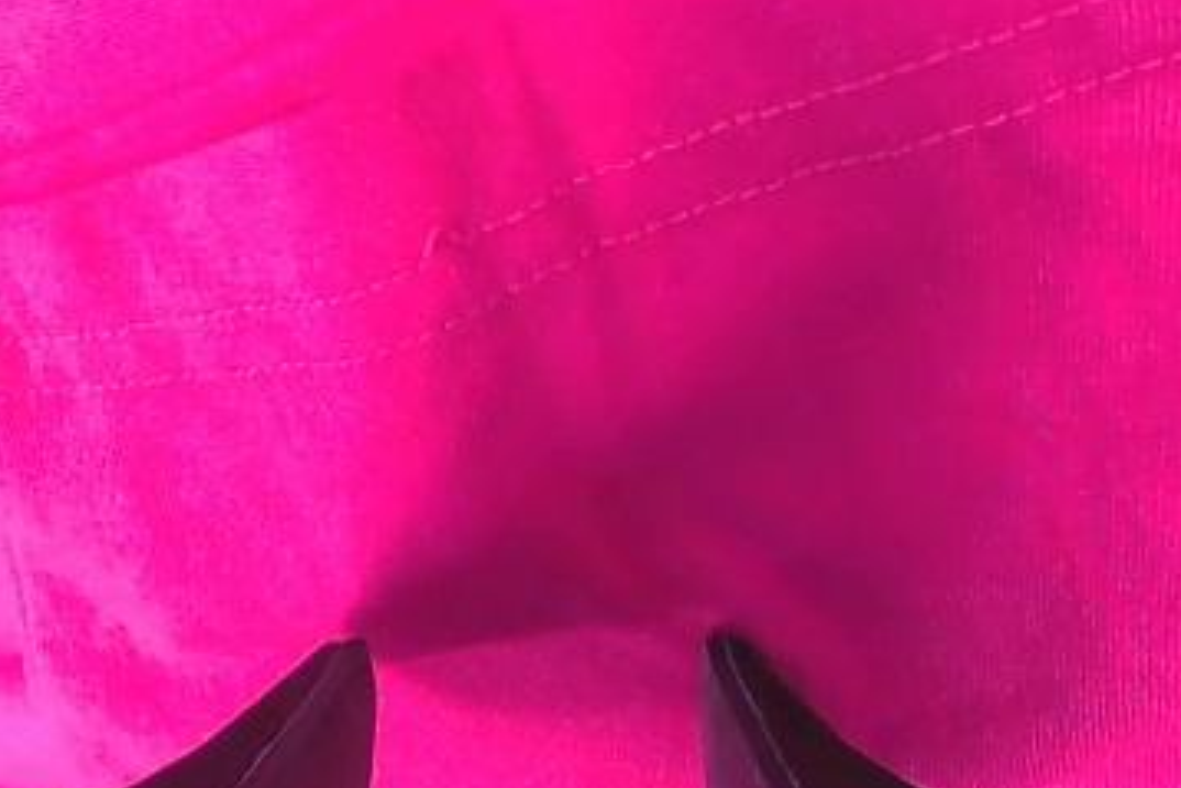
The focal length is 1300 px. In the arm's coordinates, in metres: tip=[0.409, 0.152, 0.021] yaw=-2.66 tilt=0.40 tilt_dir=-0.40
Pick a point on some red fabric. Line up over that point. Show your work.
Red fabric: pixel (968, 206)
Spot straight below the gripper: (538, 662)
Error right in the image ≈ 0.041 m
Error up in the image ≈ 0.059 m
Image right, in the arm's axes = (cos(yaw), sin(yaw)) = (cos(-2.66), sin(-2.66)) = (-0.886, -0.463)
Image up, in the arm's axes = (-sin(yaw), cos(yaw)) = (0.463, -0.886)
Move = error right * image right + error up * image up = 0.041 * (-0.886, -0.463) + 0.059 * (0.463, -0.886) = (-0.009, -0.071) m
Goal = tip + move = (0.409, 0.152) + (-0.009, -0.071) = (0.400, 0.081) m
Distance to move = sqrt((-0.009)^2 + (-0.071)^2) = 0.072 m
Lined up already (within 0.02 m)? 0.072 >= 0.02, so no
